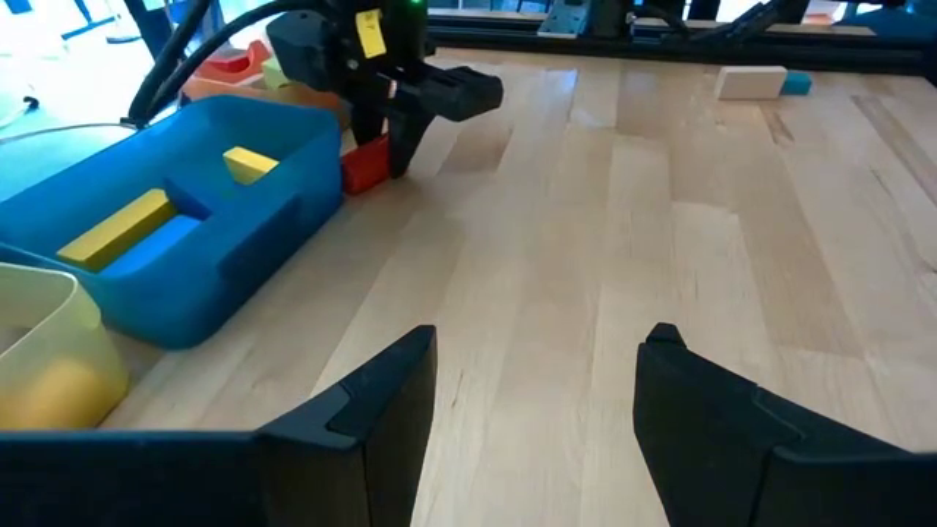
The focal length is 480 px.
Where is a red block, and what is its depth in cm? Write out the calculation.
Location: (366, 161)
Edges: (357, 148), (375, 184)
Apparent span = √((375 - 357)² + (184 - 148)²) = 40 px
Real span ≈ 3.2 cm
Distance = focal length × real span / apparent span = 480 × 3.2 / 40 = 38.4 cm
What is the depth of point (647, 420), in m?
0.090
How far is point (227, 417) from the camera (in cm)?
23.6
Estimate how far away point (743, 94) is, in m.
0.483
